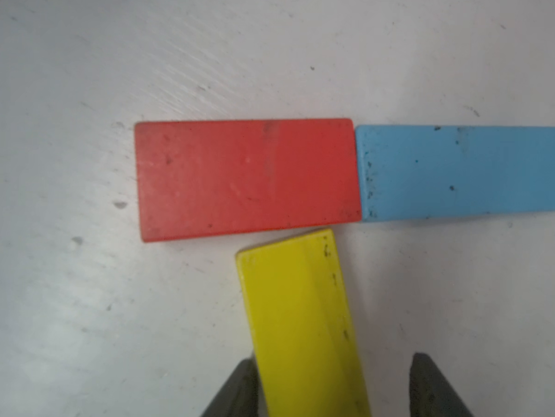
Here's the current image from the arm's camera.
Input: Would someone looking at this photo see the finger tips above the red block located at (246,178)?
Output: nope
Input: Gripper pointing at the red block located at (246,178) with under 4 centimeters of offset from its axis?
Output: nope
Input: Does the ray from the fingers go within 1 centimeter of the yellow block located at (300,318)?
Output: nope
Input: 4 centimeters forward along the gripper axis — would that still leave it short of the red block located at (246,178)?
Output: nope
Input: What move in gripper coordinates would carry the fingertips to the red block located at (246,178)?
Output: left by 2.2 centimeters, up by 5.4 centimeters and forward by 1.7 centimeters
